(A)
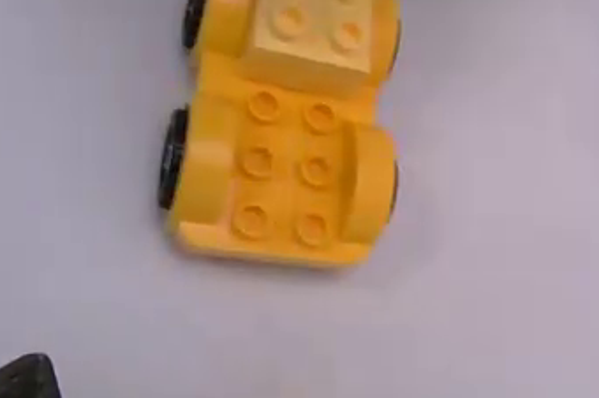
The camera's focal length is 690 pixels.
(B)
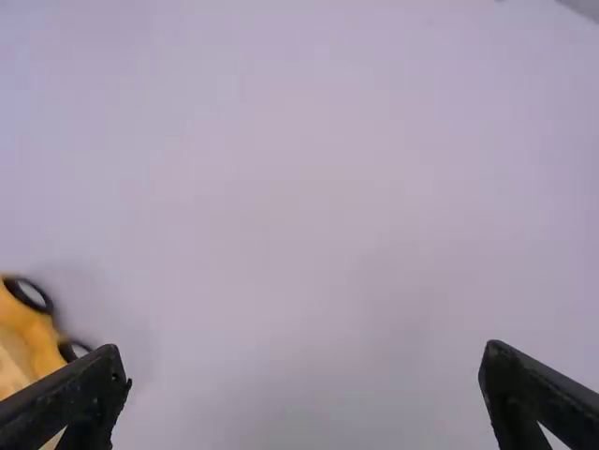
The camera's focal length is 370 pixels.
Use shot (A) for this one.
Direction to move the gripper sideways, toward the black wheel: left.
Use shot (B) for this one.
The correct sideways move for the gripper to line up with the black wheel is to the left.
